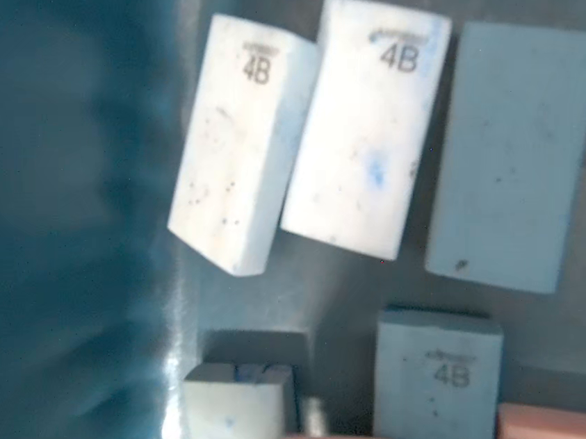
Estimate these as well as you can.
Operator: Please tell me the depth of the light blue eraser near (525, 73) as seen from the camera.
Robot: Estimated at 8.3cm.
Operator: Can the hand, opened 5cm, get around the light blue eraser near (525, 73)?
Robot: Yes.
